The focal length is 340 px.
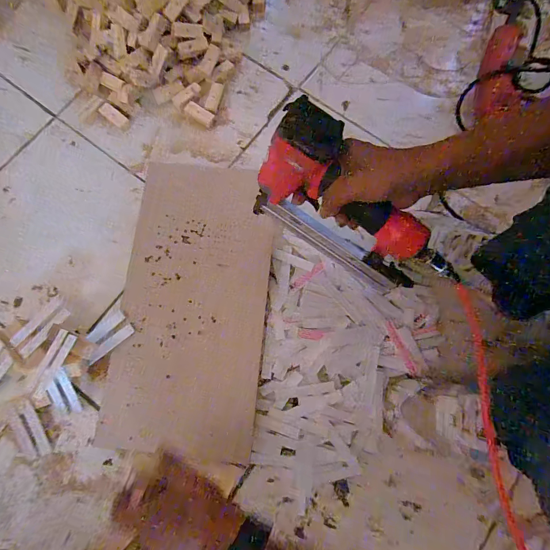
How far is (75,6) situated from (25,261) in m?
0.46

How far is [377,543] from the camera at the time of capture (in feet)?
1.55

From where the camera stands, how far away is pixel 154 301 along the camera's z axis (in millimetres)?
491

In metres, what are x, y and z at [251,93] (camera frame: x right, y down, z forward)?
(-0.043, -0.321, 0.584)

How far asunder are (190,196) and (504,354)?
48.9 cm

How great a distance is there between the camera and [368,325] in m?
0.50

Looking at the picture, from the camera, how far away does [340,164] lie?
34.8cm

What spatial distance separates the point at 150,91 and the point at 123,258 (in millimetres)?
291

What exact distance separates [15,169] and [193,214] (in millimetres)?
310

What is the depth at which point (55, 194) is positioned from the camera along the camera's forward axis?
538 mm

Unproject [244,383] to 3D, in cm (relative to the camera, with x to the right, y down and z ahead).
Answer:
(-4.4, 15.2, 48.9)

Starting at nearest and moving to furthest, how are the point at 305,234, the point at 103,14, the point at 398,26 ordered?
the point at 305,234 → the point at 103,14 → the point at 398,26

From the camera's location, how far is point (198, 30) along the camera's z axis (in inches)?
21.59

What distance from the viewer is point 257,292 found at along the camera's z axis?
0.51 meters

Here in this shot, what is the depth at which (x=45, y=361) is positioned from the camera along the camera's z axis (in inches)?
17.55

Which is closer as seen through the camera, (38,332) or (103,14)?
(38,332)

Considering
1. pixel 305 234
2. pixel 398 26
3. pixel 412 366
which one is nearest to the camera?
pixel 305 234

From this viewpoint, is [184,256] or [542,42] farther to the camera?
[542,42]

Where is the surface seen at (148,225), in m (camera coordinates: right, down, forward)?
(-0.196, -0.077, 0.517)

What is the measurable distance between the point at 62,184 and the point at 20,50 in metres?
0.27

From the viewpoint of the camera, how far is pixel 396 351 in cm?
49.9

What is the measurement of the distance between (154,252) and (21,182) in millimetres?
263
